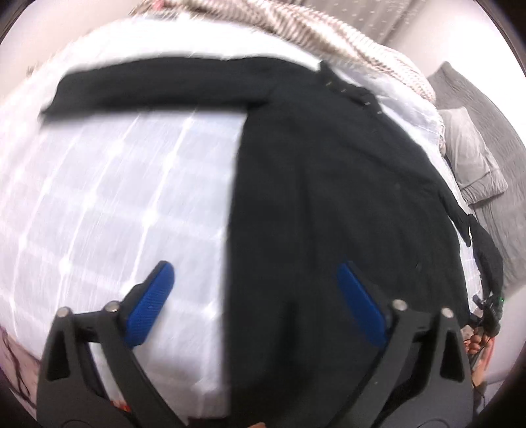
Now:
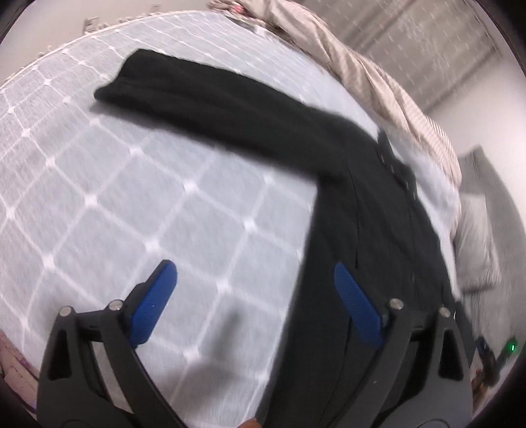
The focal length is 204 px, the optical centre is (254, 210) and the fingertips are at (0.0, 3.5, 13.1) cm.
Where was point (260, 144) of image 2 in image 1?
[176, 96]
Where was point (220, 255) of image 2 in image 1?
[142, 196]
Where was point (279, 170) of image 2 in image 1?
[200, 111]
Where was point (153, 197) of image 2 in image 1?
[87, 169]
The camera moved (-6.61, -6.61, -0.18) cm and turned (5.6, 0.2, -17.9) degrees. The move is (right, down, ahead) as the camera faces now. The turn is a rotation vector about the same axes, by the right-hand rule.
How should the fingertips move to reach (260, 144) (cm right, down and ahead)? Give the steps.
Same point in image 1: (176, 96)
Lens distortion: too large to triangulate
Depth by eye ≈ 23.1 cm
Right of the camera ≈ 0.7 cm
Down from the camera ≈ -7.8 cm
Offset = (right, down, depth) - fingertips = (0.7, -7.8, 23.1) - (0.0, 3.5, 13.1) = (0.7, -11.3, 10.0) cm
Between the fingers? no
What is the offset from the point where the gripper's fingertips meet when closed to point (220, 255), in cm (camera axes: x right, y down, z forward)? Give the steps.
Same point in image 1: (142, 196)
Lens distortion: too large to triangulate
Depth by eye ≈ 16.7 cm
Right of the camera ≈ -2.9 cm
Down from the camera ≈ 3.8 cm
Offset = (right, down, depth) - fingertips = (-2.9, 3.8, 16.7) - (0.0, 3.5, 13.1) = (-2.9, 0.3, 3.6) cm
Between the fingers? no
